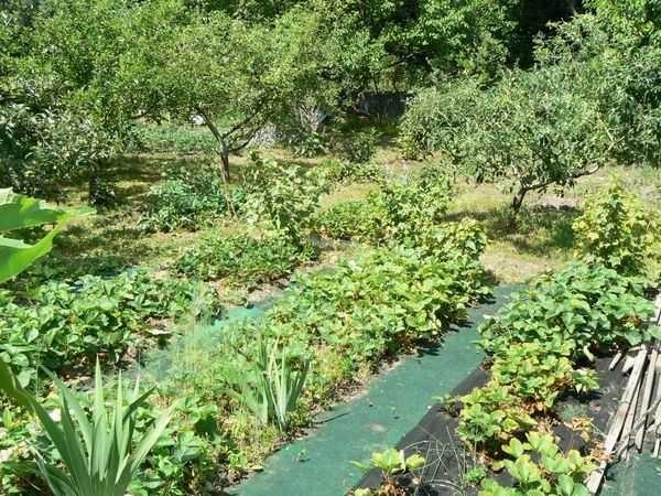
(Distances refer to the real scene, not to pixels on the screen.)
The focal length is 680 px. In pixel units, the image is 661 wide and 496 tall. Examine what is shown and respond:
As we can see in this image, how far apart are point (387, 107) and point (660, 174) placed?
449 inches

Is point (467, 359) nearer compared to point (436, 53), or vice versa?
point (467, 359)

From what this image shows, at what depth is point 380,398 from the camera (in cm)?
616

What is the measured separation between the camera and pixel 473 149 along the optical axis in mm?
9844

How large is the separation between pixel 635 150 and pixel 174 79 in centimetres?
878

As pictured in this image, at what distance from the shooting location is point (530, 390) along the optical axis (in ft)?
17.6

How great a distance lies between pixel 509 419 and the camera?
493cm

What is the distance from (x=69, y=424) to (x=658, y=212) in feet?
33.2

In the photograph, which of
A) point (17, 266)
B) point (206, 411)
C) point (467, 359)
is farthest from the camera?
point (467, 359)

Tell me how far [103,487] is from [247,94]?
968cm

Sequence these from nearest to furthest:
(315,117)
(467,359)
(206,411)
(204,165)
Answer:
(206,411), (467,359), (204,165), (315,117)

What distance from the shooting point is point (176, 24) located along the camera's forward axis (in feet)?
45.2

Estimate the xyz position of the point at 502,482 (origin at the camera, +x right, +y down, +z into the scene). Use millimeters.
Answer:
(1188, 1613, 4691)

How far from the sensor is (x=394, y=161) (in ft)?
56.6

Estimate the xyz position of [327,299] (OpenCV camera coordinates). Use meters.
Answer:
(-0.03, 0.56, 7.47)

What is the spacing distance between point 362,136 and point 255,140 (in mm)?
3675

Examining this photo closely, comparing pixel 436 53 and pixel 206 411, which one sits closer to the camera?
pixel 206 411

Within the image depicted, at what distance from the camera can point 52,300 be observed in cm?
668

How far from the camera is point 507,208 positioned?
1225 cm

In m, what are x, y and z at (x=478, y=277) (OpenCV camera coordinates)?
(1.87, 0.37, 8.59)

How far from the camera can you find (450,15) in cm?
2034

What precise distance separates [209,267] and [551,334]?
14.6ft
